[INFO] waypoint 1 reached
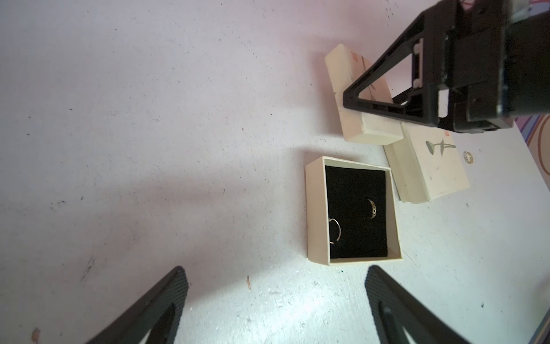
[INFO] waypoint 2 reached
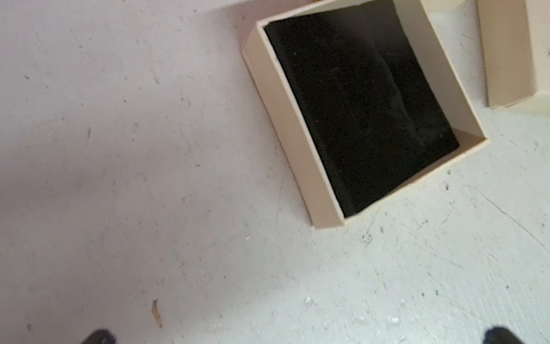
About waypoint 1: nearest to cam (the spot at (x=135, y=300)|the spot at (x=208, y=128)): the spot at (x=135, y=300)
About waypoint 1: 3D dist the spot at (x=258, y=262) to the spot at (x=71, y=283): 12.0 centimetres
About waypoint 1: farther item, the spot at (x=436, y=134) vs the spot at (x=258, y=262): the spot at (x=436, y=134)
